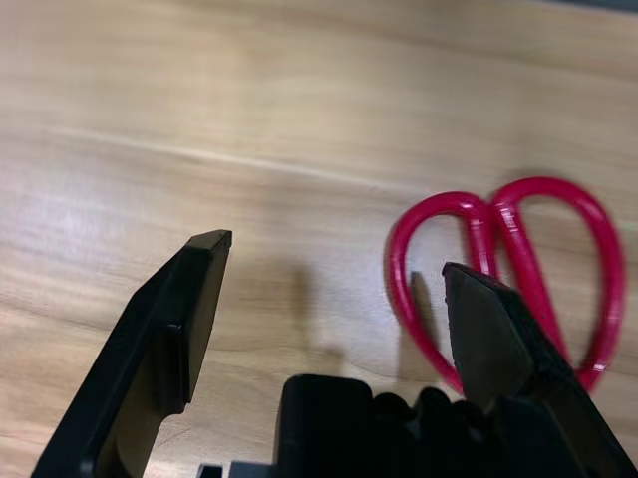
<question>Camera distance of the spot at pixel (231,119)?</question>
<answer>Approx. 158 millimeters</answer>
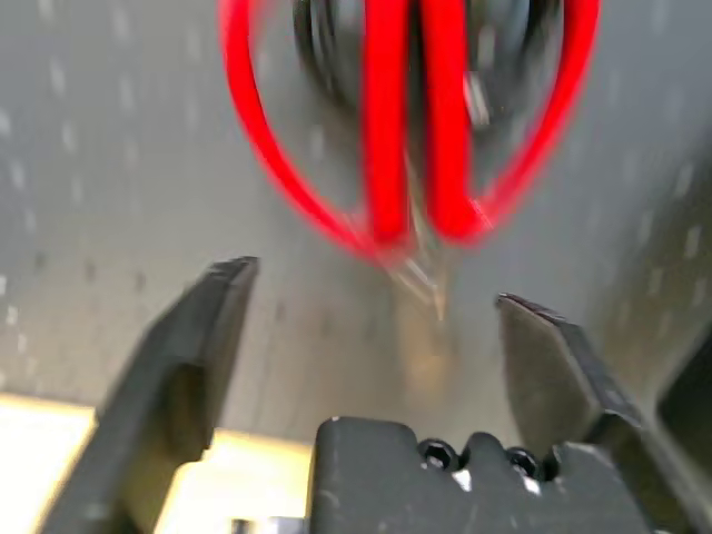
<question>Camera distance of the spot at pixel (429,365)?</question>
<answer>Approx. 256 millimeters</answer>
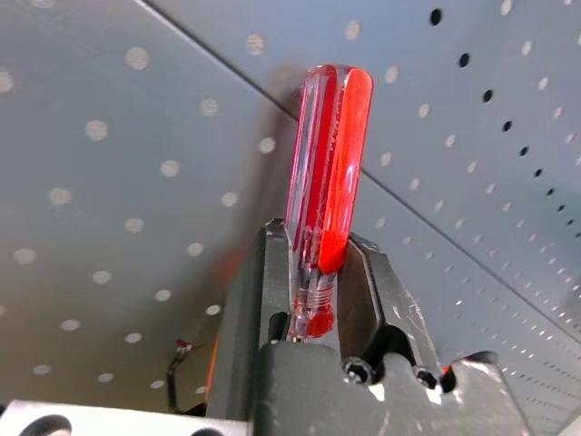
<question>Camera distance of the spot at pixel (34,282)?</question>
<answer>Approx. 121 millimeters</answer>
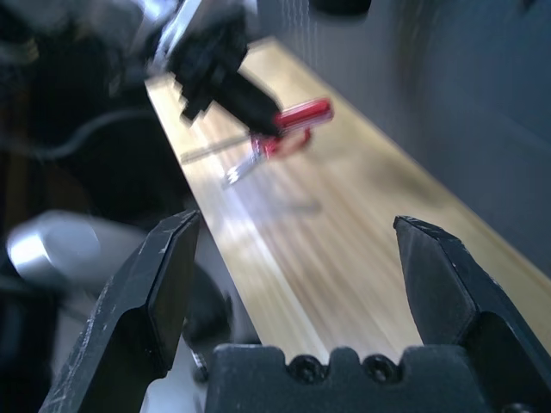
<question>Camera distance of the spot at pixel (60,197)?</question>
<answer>Approx. 1430 millimeters</answer>
